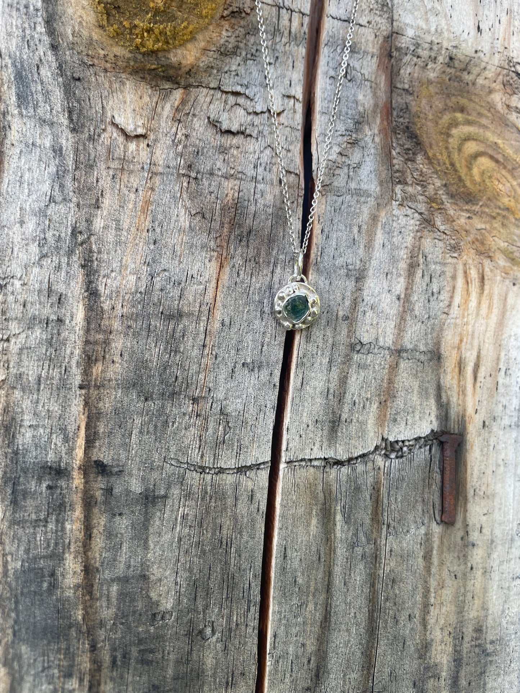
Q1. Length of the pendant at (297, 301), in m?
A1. It comes to about 0.018 m.

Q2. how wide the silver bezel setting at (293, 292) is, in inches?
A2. Approximately 0.4 in.

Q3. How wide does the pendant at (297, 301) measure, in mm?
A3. About 10 mm, judging by the image.

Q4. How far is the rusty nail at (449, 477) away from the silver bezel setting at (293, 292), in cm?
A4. Looks like 6.1 cm.

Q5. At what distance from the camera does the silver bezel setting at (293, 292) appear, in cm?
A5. 14.1 cm.

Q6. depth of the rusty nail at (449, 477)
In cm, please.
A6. About 15.6 cm.

